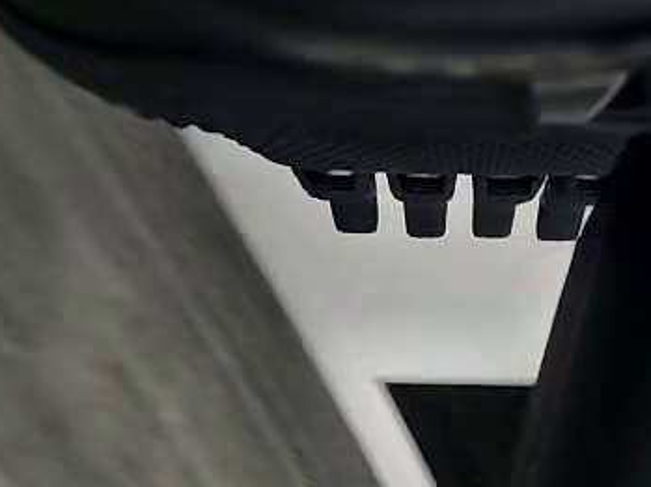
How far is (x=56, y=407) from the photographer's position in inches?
24.57

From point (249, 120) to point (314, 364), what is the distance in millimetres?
709

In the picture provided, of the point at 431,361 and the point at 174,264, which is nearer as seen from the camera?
the point at 431,361

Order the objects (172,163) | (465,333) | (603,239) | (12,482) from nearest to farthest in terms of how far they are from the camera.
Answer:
(603,239)
(465,333)
(12,482)
(172,163)

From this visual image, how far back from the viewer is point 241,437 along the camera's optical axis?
0.73m

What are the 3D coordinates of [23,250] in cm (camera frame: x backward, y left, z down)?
(-62.6, 28.8, 1.1)

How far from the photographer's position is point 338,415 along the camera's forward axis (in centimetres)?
78.7

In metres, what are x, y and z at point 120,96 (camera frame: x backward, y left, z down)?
(-0.071, 0.022, -0.016)

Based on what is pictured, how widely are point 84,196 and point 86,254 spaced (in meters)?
0.06

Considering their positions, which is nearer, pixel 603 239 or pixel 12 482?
pixel 603 239

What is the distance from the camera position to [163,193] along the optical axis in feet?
2.31

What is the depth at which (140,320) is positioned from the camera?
0.68 meters

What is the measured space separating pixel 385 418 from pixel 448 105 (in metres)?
0.66

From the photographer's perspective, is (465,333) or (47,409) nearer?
(465,333)

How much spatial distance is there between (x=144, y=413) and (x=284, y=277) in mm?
213

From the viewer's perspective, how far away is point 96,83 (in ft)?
0.23

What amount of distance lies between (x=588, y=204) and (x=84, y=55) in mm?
76

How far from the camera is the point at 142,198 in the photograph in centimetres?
69.2

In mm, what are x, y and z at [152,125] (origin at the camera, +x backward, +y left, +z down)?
(-705, 189, -130)

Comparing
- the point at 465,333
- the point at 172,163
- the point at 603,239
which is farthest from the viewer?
the point at 172,163

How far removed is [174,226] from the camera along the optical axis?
0.71m

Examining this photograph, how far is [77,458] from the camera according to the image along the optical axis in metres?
0.63

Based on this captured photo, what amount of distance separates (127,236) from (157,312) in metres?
0.09
